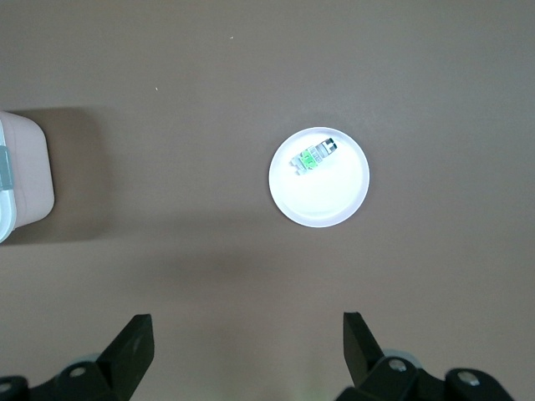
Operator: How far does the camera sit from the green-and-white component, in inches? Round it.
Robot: 23in
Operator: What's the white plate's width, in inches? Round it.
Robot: 7in
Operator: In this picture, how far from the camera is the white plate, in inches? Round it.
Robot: 24in
